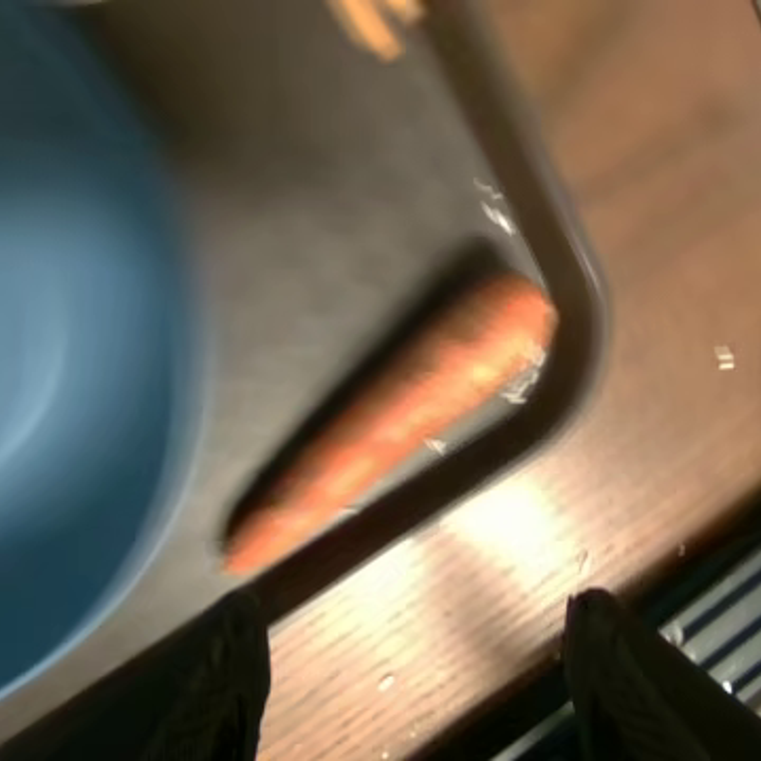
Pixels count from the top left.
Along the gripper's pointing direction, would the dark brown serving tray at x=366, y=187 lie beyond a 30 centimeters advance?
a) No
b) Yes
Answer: a)
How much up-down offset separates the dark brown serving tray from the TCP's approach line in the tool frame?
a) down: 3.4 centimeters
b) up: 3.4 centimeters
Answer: b)
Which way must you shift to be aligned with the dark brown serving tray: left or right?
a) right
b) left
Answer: b)
